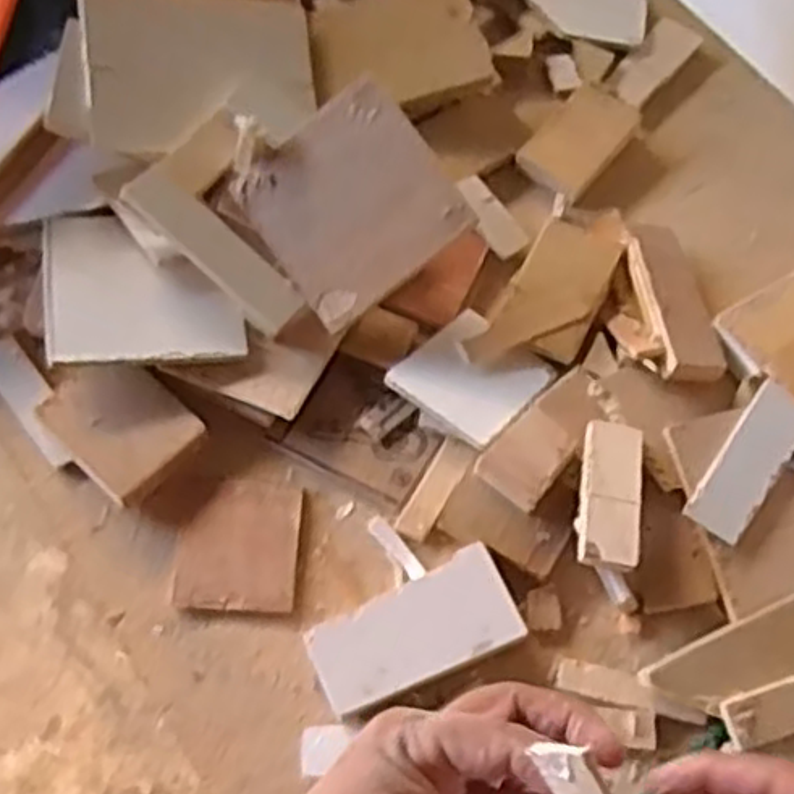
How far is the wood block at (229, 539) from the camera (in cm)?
51.9
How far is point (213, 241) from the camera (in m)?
0.529
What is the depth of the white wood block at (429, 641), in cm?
49.4
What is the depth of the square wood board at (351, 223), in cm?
53.4
